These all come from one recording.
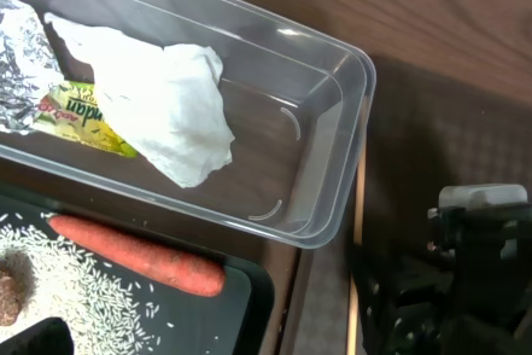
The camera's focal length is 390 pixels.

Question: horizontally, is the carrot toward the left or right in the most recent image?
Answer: left

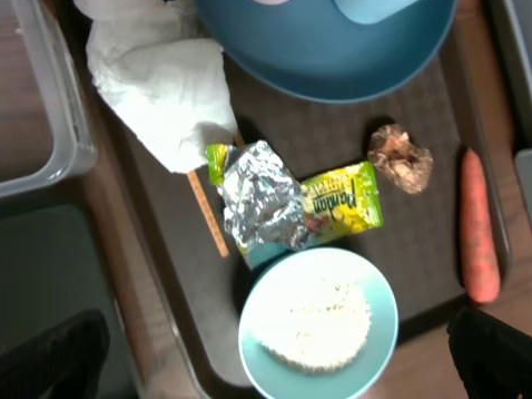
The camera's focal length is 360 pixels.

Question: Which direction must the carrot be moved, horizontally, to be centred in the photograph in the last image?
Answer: left

